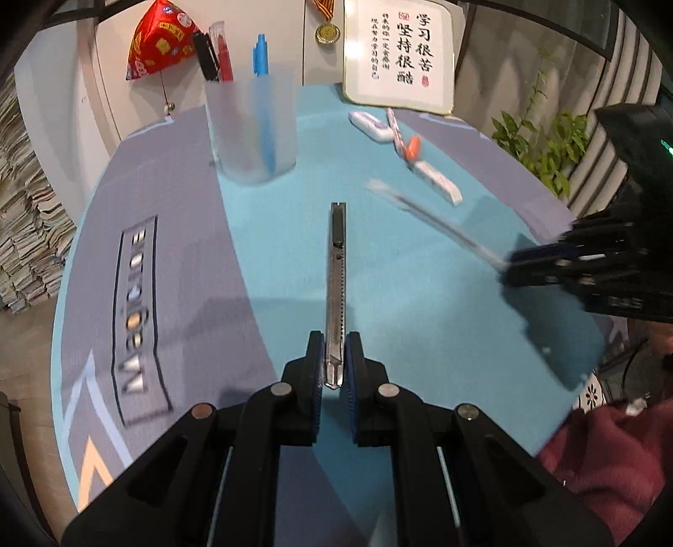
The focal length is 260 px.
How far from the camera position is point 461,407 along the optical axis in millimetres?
65

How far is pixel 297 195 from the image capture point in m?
0.20

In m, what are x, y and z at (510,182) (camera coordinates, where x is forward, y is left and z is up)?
(0.252, -0.214, 0.114)

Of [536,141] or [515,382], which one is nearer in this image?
[515,382]

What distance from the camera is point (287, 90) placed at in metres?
0.16

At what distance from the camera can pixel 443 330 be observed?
0.459ft

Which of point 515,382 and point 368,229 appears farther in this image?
point 368,229

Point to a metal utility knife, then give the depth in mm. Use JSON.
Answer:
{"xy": [337, 269], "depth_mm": 155}

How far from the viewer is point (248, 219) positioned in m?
0.18

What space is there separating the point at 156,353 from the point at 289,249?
0.353 ft

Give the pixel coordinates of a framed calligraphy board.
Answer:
[400, 51]

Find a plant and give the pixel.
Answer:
[543, 143]

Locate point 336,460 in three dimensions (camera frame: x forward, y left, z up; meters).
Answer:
(0.098, 0.001, -0.087)

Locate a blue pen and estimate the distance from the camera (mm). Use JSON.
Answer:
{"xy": [263, 105], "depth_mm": 153}

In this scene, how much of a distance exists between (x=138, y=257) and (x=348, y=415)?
182 mm

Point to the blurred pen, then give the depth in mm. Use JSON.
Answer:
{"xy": [433, 221], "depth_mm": 193}

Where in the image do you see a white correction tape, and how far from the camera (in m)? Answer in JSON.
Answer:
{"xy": [370, 124], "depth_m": 0.263}

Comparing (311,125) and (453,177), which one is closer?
(453,177)

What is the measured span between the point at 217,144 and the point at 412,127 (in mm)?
258

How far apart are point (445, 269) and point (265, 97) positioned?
6.96 inches

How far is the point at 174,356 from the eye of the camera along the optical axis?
0.385ft

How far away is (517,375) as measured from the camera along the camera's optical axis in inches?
4.84

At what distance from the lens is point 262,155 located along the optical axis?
187mm
